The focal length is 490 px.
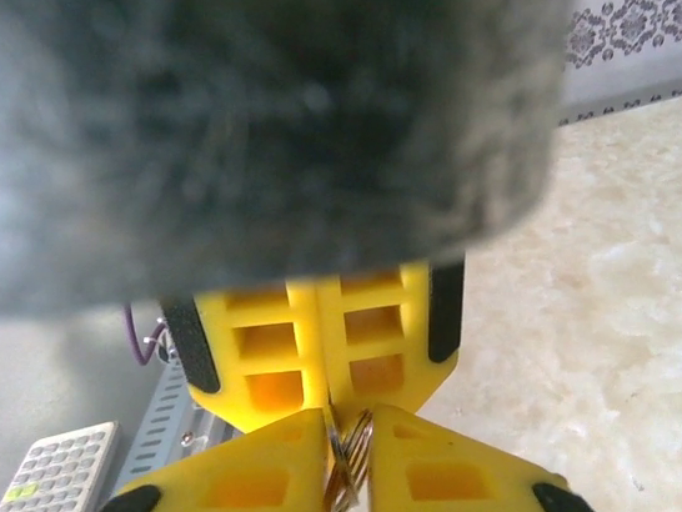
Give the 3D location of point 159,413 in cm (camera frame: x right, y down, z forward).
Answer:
(-15.1, 13.2, 41.0)

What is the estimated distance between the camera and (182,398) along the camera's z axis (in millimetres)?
415

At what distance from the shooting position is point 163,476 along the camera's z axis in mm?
67

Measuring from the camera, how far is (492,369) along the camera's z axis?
13.56 inches

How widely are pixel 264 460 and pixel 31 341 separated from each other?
0.612m

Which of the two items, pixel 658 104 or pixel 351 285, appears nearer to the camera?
pixel 351 285

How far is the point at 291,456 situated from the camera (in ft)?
0.237

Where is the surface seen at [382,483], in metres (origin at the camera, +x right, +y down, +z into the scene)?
(0.006, 0.030, 0.065)

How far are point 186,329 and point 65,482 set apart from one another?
36.2 cm

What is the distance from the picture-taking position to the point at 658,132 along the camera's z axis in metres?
0.514

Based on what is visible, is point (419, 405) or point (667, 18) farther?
point (667, 18)

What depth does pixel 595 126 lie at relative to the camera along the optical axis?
0.564 m

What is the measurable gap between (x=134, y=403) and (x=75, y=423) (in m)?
0.056

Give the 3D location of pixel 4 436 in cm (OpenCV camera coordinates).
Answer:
(-30.7, 16.5, 44.8)

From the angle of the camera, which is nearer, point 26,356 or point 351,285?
point 351,285

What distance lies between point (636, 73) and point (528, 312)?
0.447 meters

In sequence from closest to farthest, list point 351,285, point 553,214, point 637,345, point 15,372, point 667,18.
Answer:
point 351,285, point 637,345, point 553,214, point 15,372, point 667,18

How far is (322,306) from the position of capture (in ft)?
0.272

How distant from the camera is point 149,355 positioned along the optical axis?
0.471m

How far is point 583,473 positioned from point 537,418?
4.1 centimetres

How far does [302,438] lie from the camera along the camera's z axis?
0.078 m

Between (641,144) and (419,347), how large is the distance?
0.531 metres

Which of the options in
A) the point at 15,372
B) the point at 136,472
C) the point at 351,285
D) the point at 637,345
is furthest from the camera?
the point at 15,372
